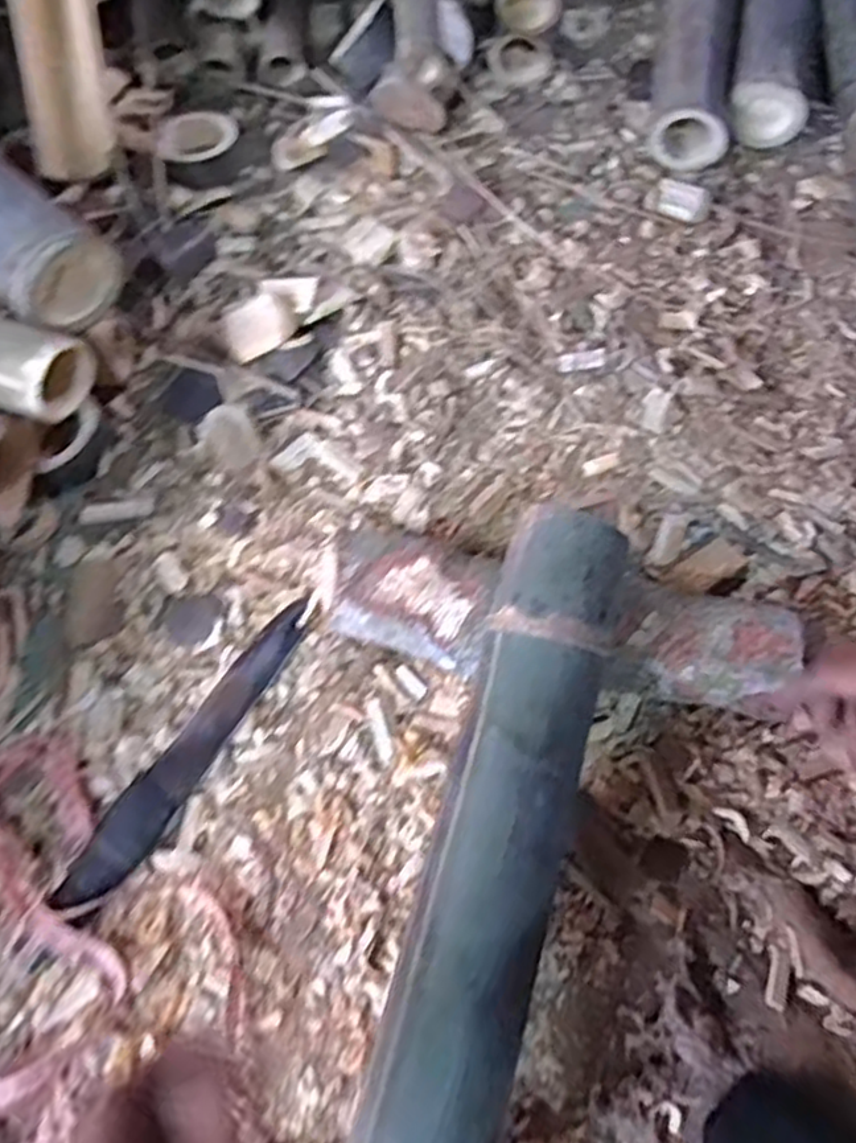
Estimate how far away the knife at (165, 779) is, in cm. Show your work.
Opposite edges: (308, 610), (56, 913)
Real size across the view ≈ 27.1 cm
Apparent size = sqrt((308 - 56)^2 + (913 - 610)^2) = 394 px
Focal length ≈ 830 px
Depth = focal length * real size / apparent size = 830 * 27.1 / 394 = 57.1 cm
